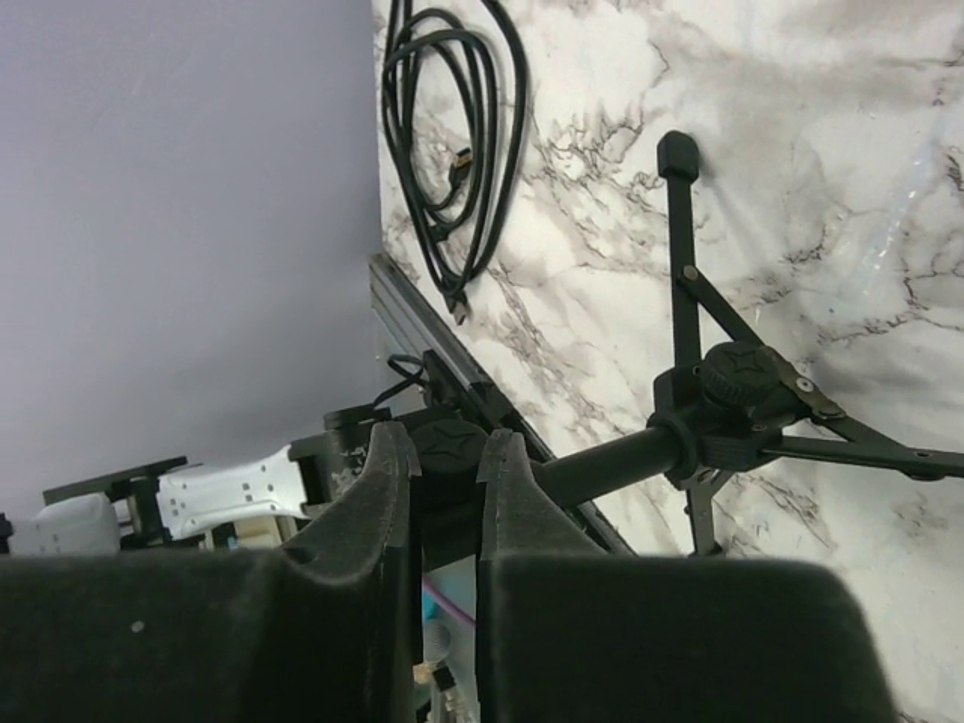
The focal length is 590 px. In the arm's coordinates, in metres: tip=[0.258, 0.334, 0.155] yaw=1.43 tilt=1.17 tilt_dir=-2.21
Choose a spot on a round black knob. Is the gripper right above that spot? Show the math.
Round black knob: at (738, 375)
Going straight down, the gripper lands at: (708, 379)
Error right in the image ≈ 0.007 m
Error up in the image ≈ 0.002 m
Image right, in the arm's axes = (cos(yaw), sin(yaw)) = (cos(1.43), sin(1.43)) = (0.140, 0.990)
Image up, in the arm's axes = (-sin(yaw), cos(yaw)) = (-0.990, 0.140)
Move = error right × image right + error up × image up = 0.007 × (0.140, 0.990) + 0.002 × (-0.990, 0.140) = (-0.001, 0.007) m
Target = tip + move = (0.258, 0.334) + (-0.001, 0.007) = (0.257, 0.341) m
Distance to move = √((-0.001)² + 0.007²) = 0.007 m
Lined up (within 0.02 m)? 0.007 < 0.02, so yes
